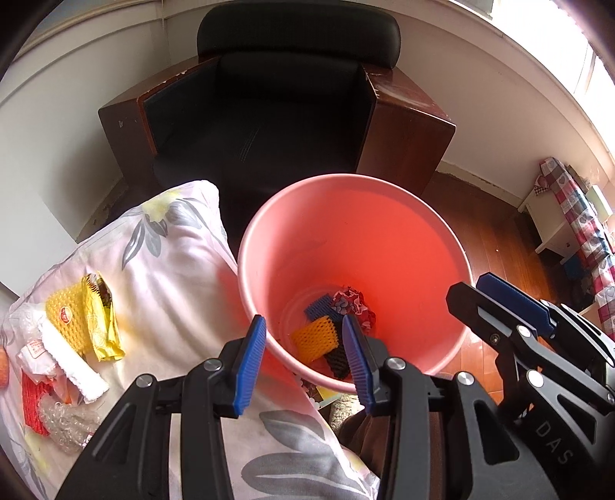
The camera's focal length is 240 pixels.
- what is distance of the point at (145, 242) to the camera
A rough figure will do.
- Approximately 23 centimetres.
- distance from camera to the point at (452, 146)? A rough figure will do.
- Approximately 103 centimetres.
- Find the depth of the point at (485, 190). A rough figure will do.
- Approximately 117 centimetres.
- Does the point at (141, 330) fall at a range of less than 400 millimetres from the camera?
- Yes.
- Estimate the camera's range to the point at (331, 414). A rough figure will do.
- Approximately 49 centimetres.
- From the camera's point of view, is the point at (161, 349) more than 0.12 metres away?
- Yes.
